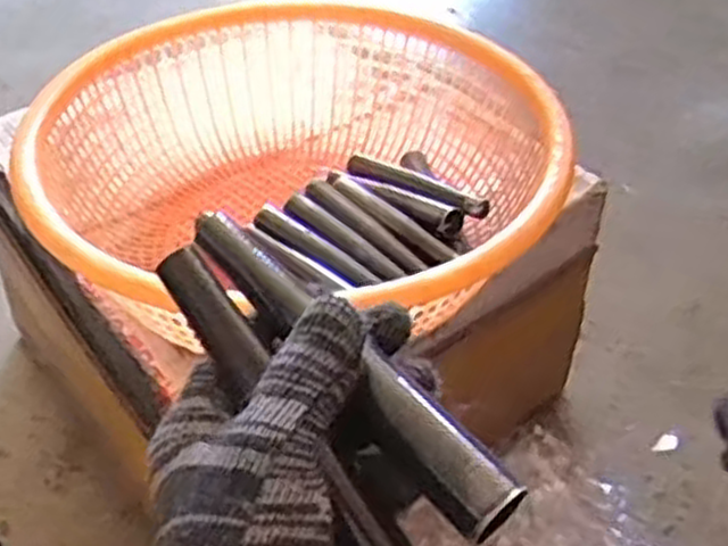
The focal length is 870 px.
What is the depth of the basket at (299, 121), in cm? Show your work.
Opposite edges: (11, 194), (572, 150)
Actual size ≈ 46.0 cm
Size in the image = sqrt((572 - 11)^2 + (194 - 150)^2) = 563 px
Distance from the camera = focal length * actual size / size in the image = 870 * 46.0 / 563 = 71.1 cm
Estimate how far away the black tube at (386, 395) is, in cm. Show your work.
Opposite edges: (196, 225), (504, 522)
Actual size ≈ 14.5 cm
Size in the image = sqrt((504 - 196)^2 + (522 - 225)^2) = 428 px
Distance from the camera = focal length * actual size / size in the image = 870 * 14.5 / 428 = 29.5 cm
